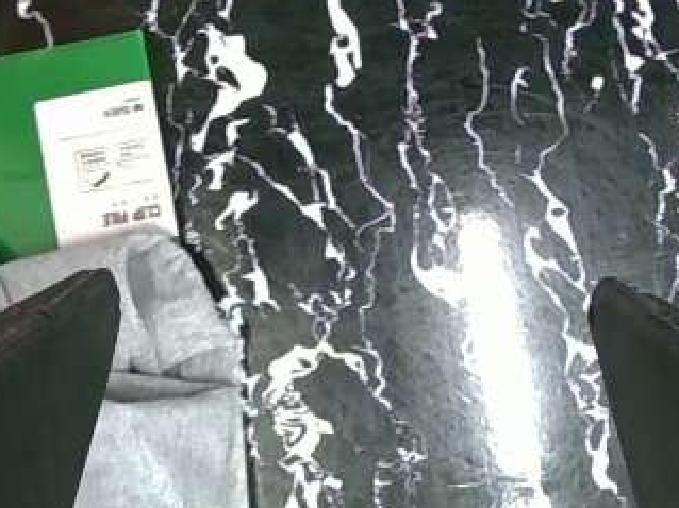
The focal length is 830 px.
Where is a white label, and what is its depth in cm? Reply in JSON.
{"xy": [98, 134], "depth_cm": 36.5}
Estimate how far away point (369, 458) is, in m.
0.382
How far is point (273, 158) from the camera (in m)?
0.385
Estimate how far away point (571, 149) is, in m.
0.398
